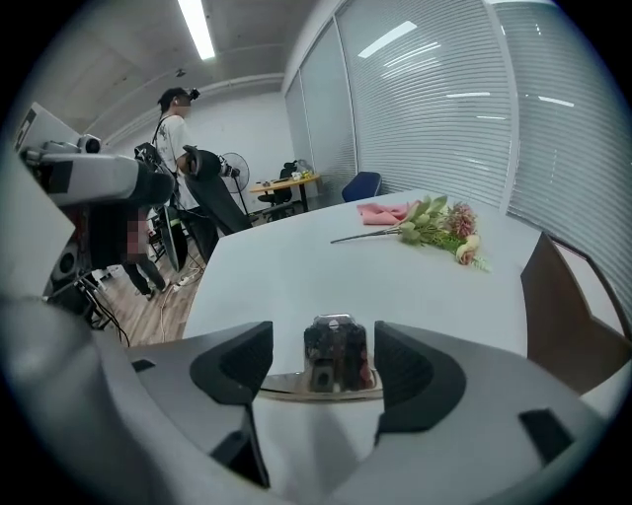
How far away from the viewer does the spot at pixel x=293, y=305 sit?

Estimated at 7.9 inches.

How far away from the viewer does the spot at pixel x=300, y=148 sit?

Estimated at 95.5 inches.

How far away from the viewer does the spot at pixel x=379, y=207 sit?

Estimated at 16.7 inches.

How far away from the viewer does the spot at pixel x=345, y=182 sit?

Estimated at 59.1 inches.

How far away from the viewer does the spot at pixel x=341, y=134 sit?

Estimated at 48.4 inches.

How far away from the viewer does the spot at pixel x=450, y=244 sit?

Estimated at 9.3 inches.

